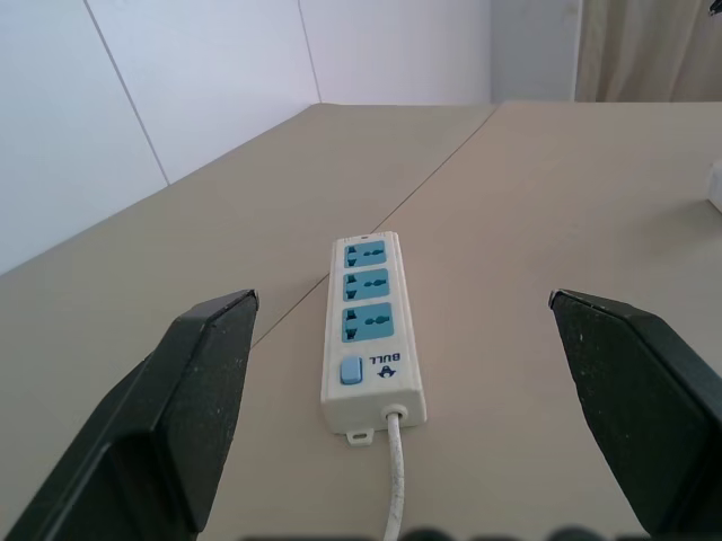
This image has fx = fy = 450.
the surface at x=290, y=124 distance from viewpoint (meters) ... 0.831
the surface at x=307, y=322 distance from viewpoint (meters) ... 0.348
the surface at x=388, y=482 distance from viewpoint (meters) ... 0.233
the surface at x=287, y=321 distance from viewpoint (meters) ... 0.354
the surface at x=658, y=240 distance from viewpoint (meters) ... 0.362
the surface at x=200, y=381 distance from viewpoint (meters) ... 0.070
